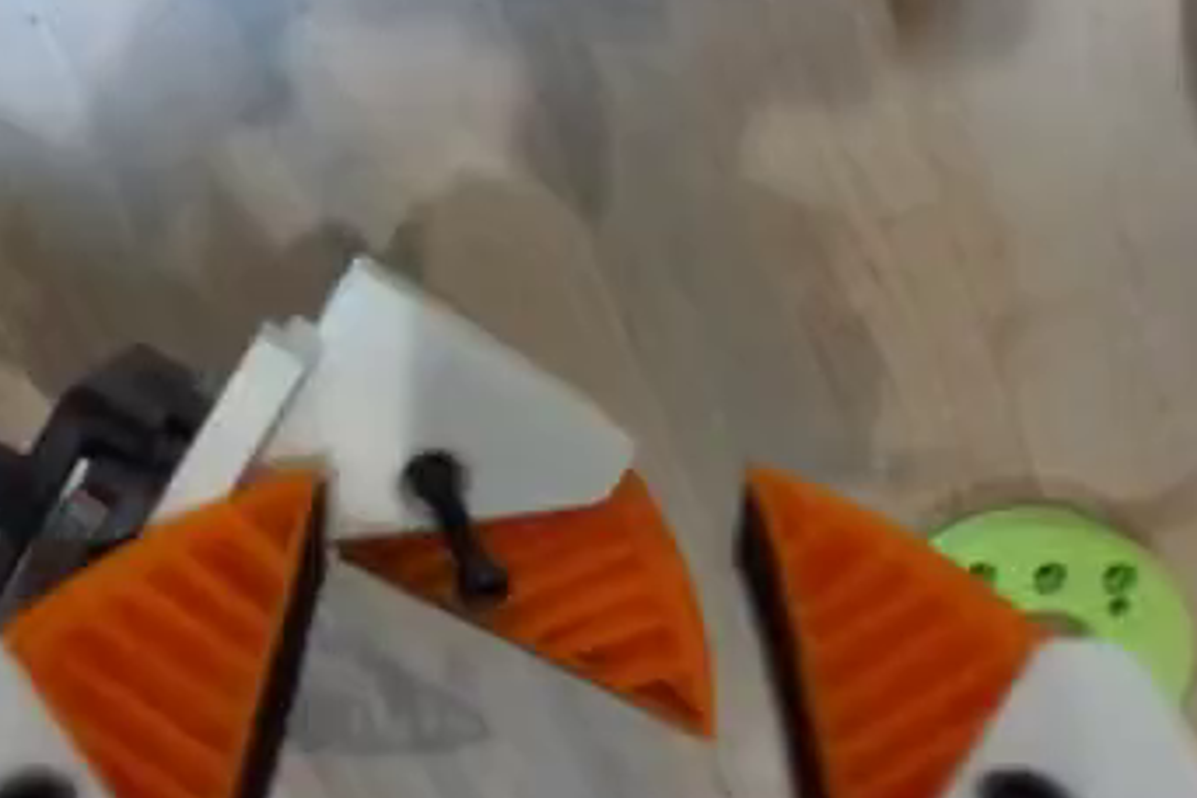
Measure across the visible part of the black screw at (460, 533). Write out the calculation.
Actual span ≈ 2.7 cm
Endpoints: (422, 453), (493, 601)
Span in the image = sqrt((493 - 422)^2 + (601 - 453)^2) = 164 px
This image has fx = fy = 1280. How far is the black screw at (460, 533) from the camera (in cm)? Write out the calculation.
Depth = focal length * actual span / span in the image = 1280 * 2.7 / 164 = 21.1 cm
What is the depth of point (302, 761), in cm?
41.6
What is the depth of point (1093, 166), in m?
0.339
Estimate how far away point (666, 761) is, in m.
0.409
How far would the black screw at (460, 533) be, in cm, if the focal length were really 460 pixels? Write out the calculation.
Depth = focal length * actual span / span in the image = 460 * 2.7 / 164 = 7.6 cm
